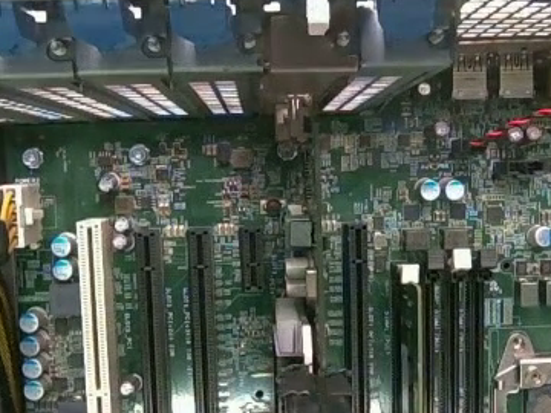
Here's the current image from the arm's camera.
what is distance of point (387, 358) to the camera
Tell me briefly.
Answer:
24.5 cm or so.
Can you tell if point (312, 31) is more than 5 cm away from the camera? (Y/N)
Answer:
Y
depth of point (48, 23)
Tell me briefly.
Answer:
It's about 12.7 cm away.
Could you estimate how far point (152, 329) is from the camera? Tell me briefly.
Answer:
Roughly 24.2 cm from the viewpoint.
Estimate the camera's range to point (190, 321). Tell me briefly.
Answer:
Approximately 24.3 cm.
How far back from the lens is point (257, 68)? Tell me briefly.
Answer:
Maybe 13.4 cm.
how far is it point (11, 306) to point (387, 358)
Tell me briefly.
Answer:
Around 15.1 cm, point to point.
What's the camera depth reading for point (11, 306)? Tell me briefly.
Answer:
Point (11, 306) sits about 23.3 cm away.
